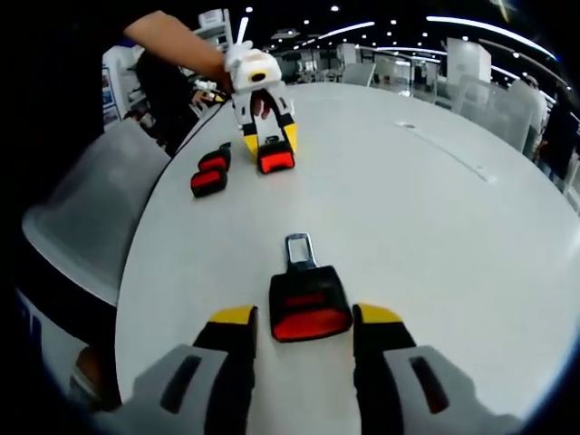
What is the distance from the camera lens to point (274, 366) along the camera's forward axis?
0.331 feet

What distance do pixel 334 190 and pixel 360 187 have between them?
0.03 meters

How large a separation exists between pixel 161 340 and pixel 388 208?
26.0 centimetres

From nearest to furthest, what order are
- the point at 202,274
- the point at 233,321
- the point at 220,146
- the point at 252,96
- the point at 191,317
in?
1. the point at 233,321
2. the point at 191,317
3. the point at 202,274
4. the point at 252,96
5. the point at 220,146

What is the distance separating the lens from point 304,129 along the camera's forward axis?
39.8 centimetres

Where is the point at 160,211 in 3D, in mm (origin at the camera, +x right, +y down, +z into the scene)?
(-217, -16, 249)

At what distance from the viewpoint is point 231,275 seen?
0.16 meters

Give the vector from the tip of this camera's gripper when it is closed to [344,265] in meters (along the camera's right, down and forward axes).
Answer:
(0.035, -0.025, 0.026)

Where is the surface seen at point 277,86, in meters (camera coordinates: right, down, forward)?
(-0.032, -0.224, 0.259)

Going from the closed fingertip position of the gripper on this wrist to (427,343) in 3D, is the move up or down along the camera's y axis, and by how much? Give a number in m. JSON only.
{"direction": "down", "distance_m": 0.026}

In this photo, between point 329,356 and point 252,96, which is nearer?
point 329,356

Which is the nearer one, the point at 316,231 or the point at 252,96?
the point at 316,231

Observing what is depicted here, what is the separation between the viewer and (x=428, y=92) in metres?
3.63

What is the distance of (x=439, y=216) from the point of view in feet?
0.56

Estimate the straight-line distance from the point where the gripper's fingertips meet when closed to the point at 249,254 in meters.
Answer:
0.07

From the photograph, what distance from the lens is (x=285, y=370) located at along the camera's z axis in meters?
0.10

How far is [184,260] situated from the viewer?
17.5 cm

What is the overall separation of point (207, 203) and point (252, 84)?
193 mm

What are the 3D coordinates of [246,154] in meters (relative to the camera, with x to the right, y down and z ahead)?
(-0.094, -0.126, 0.336)

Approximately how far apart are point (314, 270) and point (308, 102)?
724mm

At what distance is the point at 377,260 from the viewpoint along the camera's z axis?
150mm

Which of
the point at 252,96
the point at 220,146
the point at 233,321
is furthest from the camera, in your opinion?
the point at 220,146

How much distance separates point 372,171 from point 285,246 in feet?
0.54

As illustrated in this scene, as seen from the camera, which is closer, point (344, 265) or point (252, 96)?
point (344, 265)

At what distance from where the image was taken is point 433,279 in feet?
0.41

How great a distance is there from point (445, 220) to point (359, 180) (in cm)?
11.9

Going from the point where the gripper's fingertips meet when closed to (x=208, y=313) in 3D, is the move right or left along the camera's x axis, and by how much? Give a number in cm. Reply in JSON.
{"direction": "left", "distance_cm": 7.7}
